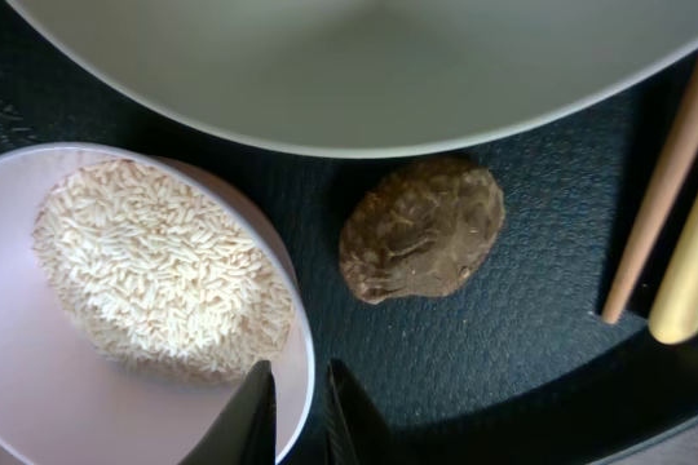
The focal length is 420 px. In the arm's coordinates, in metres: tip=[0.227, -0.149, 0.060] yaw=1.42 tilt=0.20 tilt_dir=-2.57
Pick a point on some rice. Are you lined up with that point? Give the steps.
Rice: at (171, 292)
Where the gripper would land: (307, 342)
Gap right in the image ≈ -0.049 m
Gap up in the image ≈ -0.001 m
Image right, in the arm's axes = (cos(yaw), sin(yaw)) = (cos(1.42), sin(1.42)) = (0.150, 0.989)
Image up, in the arm's axes = (-sin(yaw), cos(yaw)) = (-0.989, 0.150)
Move = gap right * image right + gap up * image up = -0.049 * (0.150, 0.989) + (-0.001) * (-0.989, 0.150) = (-0.006, -0.049) m
Target = tip + move = (0.227, -0.149) + (-0.006, -0.049) = (0.221, -0.198) m
Distance to move = sqrt((-0.006)^2 + (-0.049)^2) = 0.049 m
Lined up (within 0.02 m)? 0.049 >= 0.02, so no
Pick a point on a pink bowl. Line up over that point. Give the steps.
Pink bowl: at (67, 411)
Where the gripper would land: (307, 342)
Gap right in the image ≈ -0.088 m
Gap up in the image ≈ -0.047 m
Image right, in the arm's axes = (cos(yaw), sin(yaw)) = (cos(1.42), sin(1.42)) = (0.150, 0.989)
Image up, in the arm's axes = (-sin(yaw), cos(yaw)) = (-0.989, 0.150)
Move = gap right * image right + gap up * image up = -0.088 * (0.150, 0.989) + (-0.047) * (-0.989, 0.150) = (0.033, -0.094) m
Target = tip + move = (0.227, -0.149) + (0.033, -0.094) = (0.260, -0.243) m
Distance to move = sqrt(0.033^2 + (-0.094)^2) = 0.100 m
Lined up before moving (within 0.02 m)? 0.100 >= 0.02, so no
